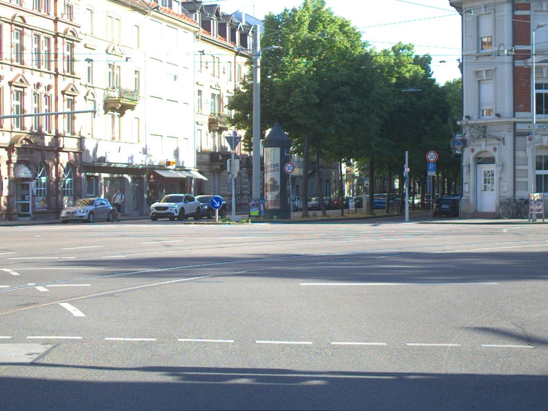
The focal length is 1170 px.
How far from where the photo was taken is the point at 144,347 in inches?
411

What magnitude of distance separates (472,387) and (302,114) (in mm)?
59250

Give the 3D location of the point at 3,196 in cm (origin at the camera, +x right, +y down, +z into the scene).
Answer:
(-1527, -51, 6608)

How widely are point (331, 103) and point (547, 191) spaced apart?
16987mm

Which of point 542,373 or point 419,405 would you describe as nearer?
point 419,405

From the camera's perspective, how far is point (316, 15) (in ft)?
225

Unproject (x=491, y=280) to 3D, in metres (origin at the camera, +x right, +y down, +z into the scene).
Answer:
(3.30, 1.13, 17.84)

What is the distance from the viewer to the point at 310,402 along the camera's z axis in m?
8.14

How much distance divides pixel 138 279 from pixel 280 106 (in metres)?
51.8

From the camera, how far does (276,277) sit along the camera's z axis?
18.1 metres

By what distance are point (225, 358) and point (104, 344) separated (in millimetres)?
1345

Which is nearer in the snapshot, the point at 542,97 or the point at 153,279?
the point at 153,279

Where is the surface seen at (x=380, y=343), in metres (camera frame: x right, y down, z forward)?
(1.00, 1.29, 11.09)

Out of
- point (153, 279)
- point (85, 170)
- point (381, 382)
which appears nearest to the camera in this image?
point (381, 382)

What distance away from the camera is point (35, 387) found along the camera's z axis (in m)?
8.31

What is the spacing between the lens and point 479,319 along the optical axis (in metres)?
13.1

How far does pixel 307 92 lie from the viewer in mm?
66037

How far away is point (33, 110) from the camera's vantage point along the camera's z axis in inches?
2729

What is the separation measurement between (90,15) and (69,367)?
6929 centimetres

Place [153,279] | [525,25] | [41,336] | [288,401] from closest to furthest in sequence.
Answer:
[288,401] < [41,336] < [153,279] < [525,25]

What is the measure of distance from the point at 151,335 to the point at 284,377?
2506 millimetres

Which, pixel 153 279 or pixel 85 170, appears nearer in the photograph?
pixel 153 279

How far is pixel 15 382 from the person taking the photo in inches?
332
